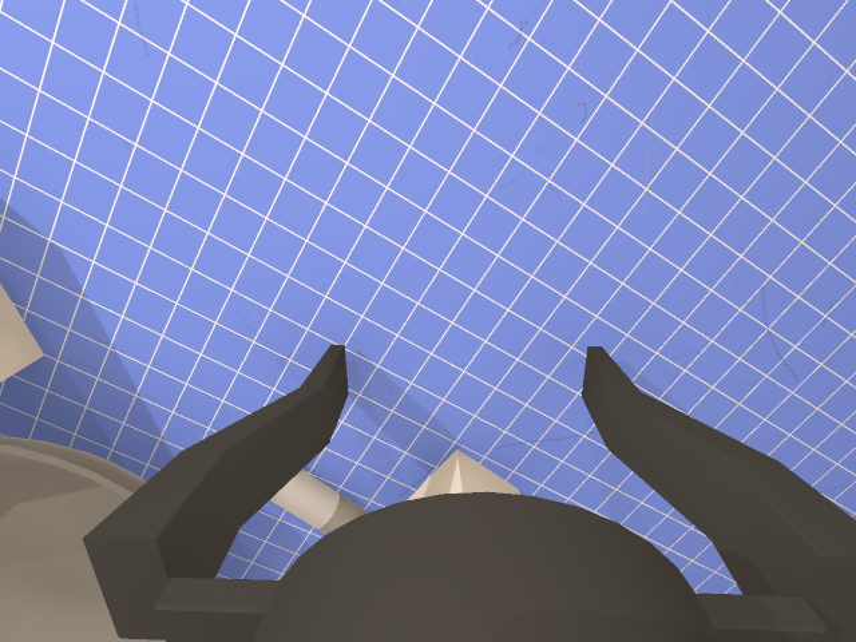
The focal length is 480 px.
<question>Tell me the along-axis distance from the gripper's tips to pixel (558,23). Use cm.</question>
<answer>0.7 centimetres</answer>
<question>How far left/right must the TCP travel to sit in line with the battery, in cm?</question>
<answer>5.2 centimetres to the left</answer>
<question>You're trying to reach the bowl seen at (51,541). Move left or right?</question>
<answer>left</answer>
